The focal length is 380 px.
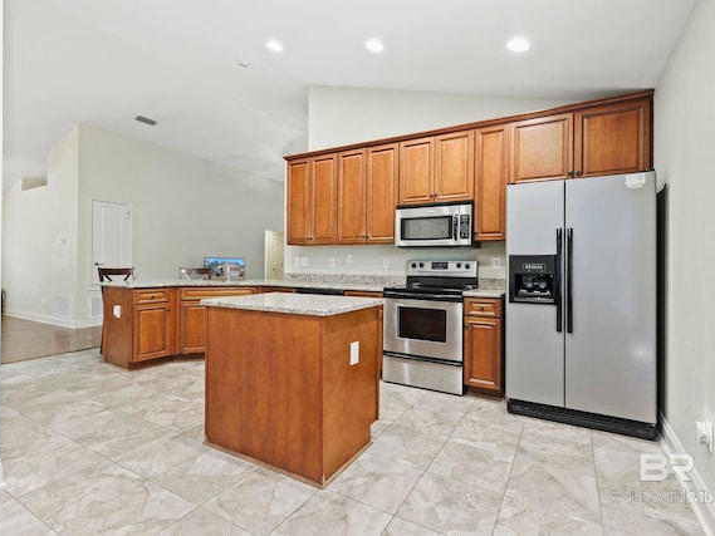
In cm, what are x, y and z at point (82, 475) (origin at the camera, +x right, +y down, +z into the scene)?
(-146, 110, 203)

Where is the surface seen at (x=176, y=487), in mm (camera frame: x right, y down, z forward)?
(-912, 1109, 1914)

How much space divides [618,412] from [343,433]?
6.17ft

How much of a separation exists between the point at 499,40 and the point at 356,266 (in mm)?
2707

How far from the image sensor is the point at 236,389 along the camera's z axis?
2204 millimetres

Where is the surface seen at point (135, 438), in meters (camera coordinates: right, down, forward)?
(-1.44, 1.10, 2.46)

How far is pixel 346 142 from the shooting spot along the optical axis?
4.65m

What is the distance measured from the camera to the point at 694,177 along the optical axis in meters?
1.92

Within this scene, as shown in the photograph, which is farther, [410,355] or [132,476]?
[410,355]

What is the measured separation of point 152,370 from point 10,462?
1848 millimetres

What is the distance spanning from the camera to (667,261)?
2386 millimetres

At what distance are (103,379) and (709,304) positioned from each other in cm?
461

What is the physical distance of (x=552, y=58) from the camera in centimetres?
277

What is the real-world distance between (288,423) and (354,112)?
12.4 ft

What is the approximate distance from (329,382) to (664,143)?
8.86 ft

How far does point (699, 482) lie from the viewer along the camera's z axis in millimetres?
1742

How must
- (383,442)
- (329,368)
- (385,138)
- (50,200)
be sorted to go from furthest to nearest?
1. (50,200)
2. (385,138)
3. (383,442)
4. (329,368)

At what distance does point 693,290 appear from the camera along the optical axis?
1924 mm

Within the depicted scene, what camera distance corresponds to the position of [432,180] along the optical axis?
378cm

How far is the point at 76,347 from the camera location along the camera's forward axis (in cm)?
503

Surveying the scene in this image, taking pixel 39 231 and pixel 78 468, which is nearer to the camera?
pixel 78 468

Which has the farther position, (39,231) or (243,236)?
(243,236)

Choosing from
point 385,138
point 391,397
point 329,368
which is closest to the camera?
point 329,368
